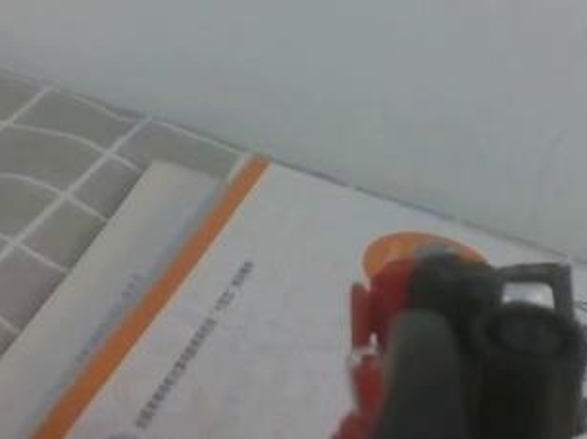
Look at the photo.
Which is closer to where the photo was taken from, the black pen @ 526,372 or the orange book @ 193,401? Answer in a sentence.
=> Checking the black pen @ 526,372 against the orange book @ 193,401, the one with less depth is the black pen.
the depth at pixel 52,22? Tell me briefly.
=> From the lens, pixel 52,22 is about 529 millimeters away.
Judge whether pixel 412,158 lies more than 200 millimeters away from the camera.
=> Yep.
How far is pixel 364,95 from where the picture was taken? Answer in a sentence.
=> From where the picture was taken, pixel 364,95 is about 500 millimeters away.
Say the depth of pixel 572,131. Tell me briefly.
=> Along the camera's viewing axis, pixel 572,131 is 482 millimeters out.
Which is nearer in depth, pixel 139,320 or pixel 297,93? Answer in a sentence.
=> Of pixel 139,320 and pixel 297,93, the one in front from the camera's view is pixel 139,320.
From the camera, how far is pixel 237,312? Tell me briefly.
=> Pixel 237,312 appears at a camera distance of 379 millimeters.
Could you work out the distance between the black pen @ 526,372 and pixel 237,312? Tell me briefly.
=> The black pen @ 526,372 and pixel 237,312 are 225 millimeters apart.
